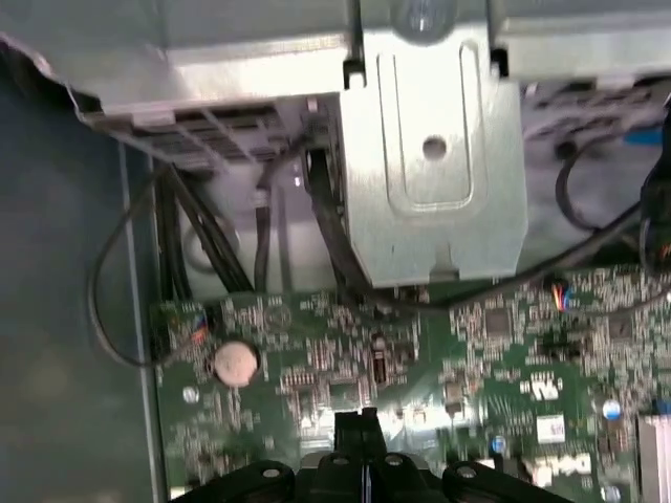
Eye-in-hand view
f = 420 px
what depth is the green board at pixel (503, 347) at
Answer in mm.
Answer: approx. 195 millimeters
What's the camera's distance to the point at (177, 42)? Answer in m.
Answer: approx. 0.110 meters
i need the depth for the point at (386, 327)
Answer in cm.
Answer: approx. 19.4 centimeters
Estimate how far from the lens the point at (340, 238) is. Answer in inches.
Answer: approx. 4.8 inches
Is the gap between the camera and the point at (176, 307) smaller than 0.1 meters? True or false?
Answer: false
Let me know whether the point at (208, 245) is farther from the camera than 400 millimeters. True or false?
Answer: false
